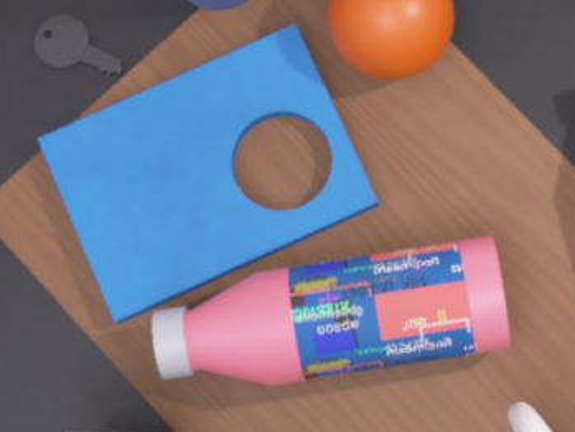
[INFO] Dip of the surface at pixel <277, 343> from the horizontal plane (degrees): 22
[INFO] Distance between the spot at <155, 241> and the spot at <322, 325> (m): 0.10
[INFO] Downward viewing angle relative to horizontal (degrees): 79
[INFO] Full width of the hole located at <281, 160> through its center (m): 0.05
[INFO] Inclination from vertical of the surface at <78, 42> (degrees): 89
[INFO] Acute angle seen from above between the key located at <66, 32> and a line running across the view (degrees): 19
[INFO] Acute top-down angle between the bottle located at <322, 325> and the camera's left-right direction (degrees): 8
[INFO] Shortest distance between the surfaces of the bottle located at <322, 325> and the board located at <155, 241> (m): 0.01
